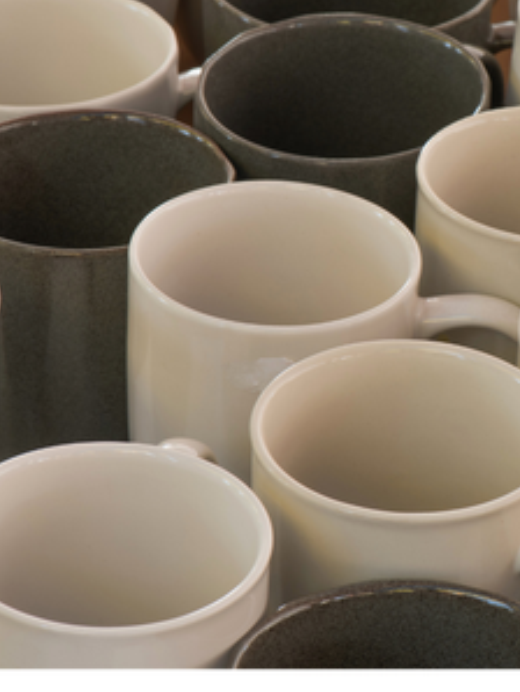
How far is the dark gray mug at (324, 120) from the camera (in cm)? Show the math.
Edges: (229, 40), (480, 111)
Physical size ≈ 8.3 cm
Size in pixels = √((480 − 229)² + (111 − 40)²) = 261 px
Focal length ≈ 2710 px
Depth = focal length × physical size / size in pixels = 2710 × 8.3 / 261 = 86.2 cm
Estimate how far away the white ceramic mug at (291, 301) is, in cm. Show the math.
Edges: (127, 330), (517, 330)
Physical size ≈ 10.9 cm
Size in pixels = 517 − 127 = 390 px
Depth = focal length × physical size / size in pixels = 2710 × 10.9 / 390 = 75.7 cm
